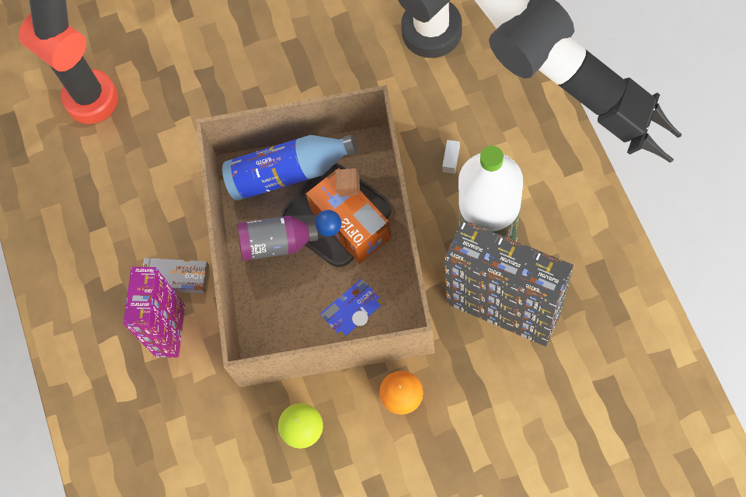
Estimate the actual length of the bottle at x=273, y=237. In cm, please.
12
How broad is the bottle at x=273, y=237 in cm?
6
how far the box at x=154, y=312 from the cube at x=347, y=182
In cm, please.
35
